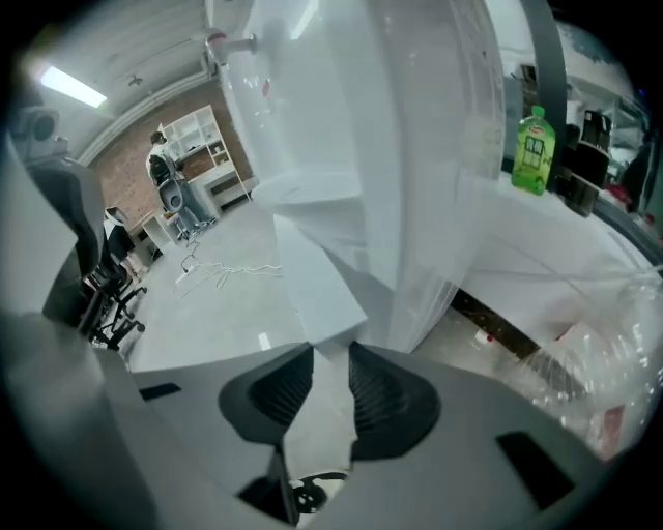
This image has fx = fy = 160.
[request] Ranking the spot at (195, 222) and the spot at (256, 310) by distance from the camera, which comes out farther? Use a full sentence.
[reply] Between the spot at (195, 222) and the spot at (256, 310), the greater distance from the camera belongs to the spot at (195, 222).
[request] depth of the spot at (326, 392)
In inches, please. Use a full sentence.
[reply] The spot at (326, 392) sits 14.7 inches from the camera.
[request] In this picture, how far from the camera is the spot at (220, 257)? In inches, please. Use a full sentence.
[reply] From the viewpoint of this photo, the spot at (220, 257) is 44.8 inches away.
[request] Say which is more distant from the camera: the spot at (284, 313) or the spot at (257, 258). Use a full sentence.
[reply] Of the spot at (284, 313) and the spot at (257, 258), the one sitting further away is the spot at (257, 258).
[request] Please compute the straight-line distance between the spot at (256, 310) and the spot at (195, 222). In inches, please. Use a full sentence.
[reply] As the crow flies, the spot at (256, 310) to the spot at (195, 222) is 93.3 inches.
